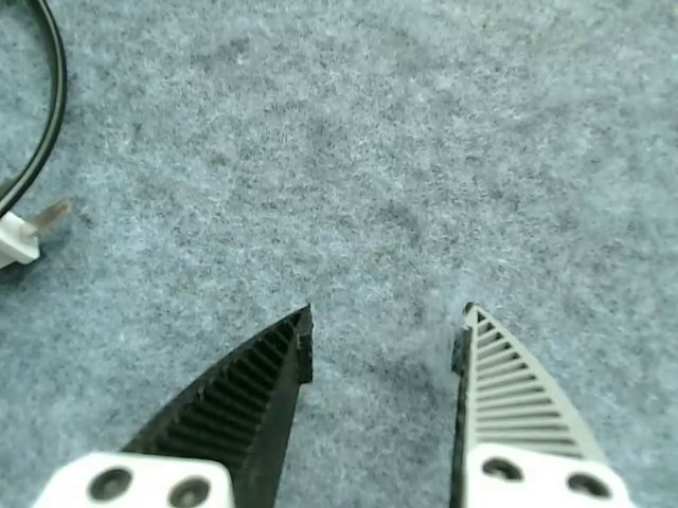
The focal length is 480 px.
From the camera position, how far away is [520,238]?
13.3cm

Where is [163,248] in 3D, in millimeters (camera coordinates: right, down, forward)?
(-51, -2, 138)

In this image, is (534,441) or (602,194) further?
(602,194)

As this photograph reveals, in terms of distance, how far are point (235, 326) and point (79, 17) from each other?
10.6 cm

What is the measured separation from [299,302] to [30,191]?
8.7cm

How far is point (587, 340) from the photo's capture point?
0.435 ft

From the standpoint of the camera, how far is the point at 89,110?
14.4cm

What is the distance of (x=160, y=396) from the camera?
5.30 inches

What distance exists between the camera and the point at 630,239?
0.13m

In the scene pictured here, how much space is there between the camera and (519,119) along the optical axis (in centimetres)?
13.5

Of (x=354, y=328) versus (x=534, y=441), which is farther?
(x=354, y=328)

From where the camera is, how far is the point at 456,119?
0.14m

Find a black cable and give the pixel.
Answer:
(58,105)

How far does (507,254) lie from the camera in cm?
13.3

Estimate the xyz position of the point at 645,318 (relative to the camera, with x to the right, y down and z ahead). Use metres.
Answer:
(0.085, 0.017, 0.133)

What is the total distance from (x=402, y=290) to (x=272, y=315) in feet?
0.12

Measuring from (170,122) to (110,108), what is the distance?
0.061 feet
